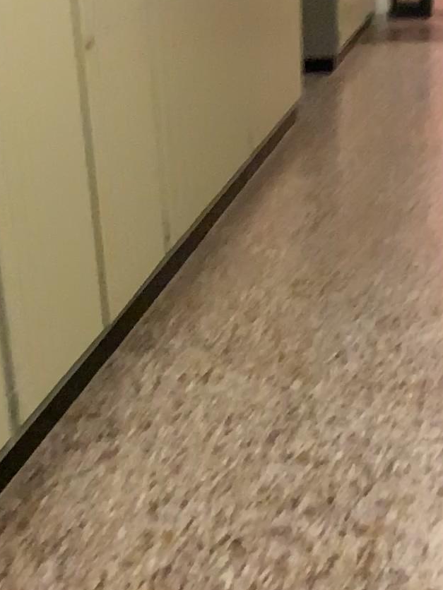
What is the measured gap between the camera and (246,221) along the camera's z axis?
468 cm

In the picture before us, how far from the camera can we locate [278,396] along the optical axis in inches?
124

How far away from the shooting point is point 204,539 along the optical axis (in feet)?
8.20

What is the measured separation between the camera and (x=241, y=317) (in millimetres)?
3714

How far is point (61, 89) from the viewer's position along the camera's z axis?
2.89 m

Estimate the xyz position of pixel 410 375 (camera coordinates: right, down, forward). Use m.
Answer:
(0.55, 0.23, 3.25)

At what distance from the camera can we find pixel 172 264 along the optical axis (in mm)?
4144

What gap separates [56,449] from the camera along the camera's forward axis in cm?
288

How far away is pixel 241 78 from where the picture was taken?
4.78m

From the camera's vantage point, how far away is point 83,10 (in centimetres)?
300
